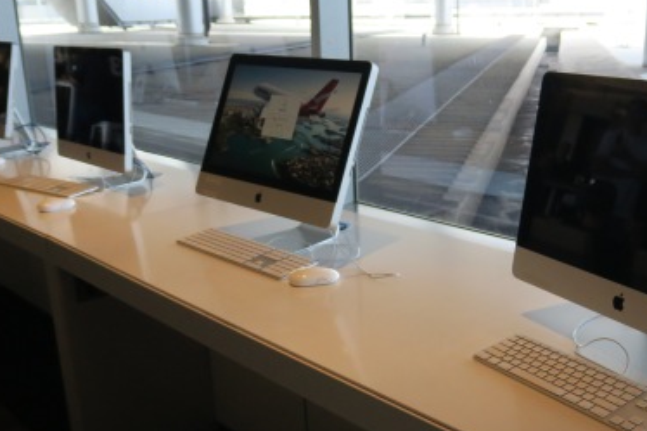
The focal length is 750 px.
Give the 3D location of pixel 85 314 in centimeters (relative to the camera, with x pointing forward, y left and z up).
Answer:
(220, 67, -28)

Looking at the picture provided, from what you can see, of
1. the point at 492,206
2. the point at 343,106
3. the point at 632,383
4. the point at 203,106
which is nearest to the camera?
the point at 632,383

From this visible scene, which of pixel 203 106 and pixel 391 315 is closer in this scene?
pixel 391 315

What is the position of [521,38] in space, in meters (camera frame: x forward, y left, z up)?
(2.62, -0.70, 0.63)

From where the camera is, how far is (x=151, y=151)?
3.35m

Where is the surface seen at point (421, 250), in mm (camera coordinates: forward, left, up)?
(1897, -251, -89)

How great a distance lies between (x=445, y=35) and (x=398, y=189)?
793mm

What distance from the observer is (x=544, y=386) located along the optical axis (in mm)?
1133

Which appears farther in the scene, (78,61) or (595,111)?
(78,61)

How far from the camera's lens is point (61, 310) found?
2.17 m

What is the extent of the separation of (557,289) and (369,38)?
1.57 m

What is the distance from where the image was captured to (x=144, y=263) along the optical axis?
183cm

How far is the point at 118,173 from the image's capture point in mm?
2778

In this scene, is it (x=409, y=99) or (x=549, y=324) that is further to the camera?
(x=409, y=99)

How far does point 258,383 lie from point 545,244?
3.99ft

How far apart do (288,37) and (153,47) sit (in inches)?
70.2

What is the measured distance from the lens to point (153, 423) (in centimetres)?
237

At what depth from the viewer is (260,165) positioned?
1.97 metres

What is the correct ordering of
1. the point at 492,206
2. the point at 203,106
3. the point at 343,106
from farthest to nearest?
the point at 203,106 > the point at 492,206 > the point at 343,106

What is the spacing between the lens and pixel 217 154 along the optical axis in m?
2.10

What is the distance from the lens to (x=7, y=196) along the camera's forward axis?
2.60 meters

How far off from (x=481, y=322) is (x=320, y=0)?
4.59ft

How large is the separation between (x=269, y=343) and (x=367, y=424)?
27 centimetres
